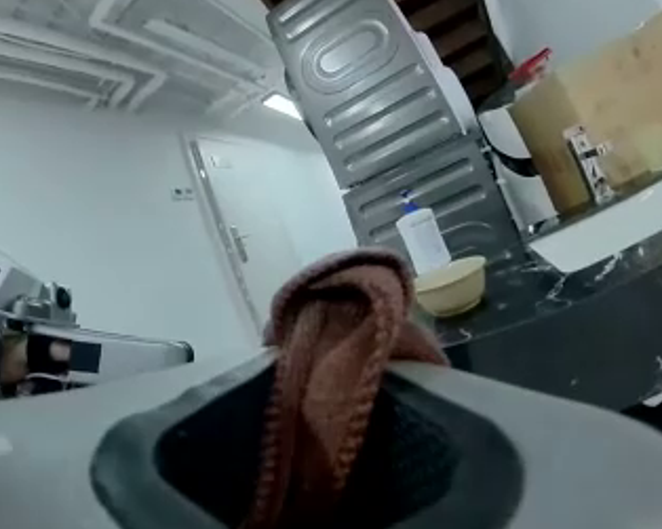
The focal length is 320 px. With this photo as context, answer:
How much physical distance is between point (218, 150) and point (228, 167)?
0.654 ft

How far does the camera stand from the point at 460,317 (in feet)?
1.356

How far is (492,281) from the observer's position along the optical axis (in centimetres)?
48.6

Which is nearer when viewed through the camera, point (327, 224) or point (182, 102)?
point (182, 102)

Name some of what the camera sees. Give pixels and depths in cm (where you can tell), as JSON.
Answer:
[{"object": "cloth", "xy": [321, 401]}, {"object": "bowl", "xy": [450, 283], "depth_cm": 40.3}]

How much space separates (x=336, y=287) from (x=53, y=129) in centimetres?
238.0

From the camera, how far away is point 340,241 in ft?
15.075

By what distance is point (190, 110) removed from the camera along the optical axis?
2656 mm

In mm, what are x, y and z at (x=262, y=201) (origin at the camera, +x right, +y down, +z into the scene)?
(-724, -657, 3257)

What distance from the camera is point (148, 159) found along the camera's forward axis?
2124mm

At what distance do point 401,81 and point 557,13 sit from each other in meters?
1.099

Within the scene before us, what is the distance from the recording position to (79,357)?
0.167 meters

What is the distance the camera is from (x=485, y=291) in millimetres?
454

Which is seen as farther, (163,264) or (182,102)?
(182,102)

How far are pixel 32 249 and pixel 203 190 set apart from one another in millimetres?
1466

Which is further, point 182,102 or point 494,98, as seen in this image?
point 182,102

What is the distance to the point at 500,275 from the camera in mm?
496

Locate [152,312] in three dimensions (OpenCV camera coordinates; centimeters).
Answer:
(-111.8, 34.4, 188.0)
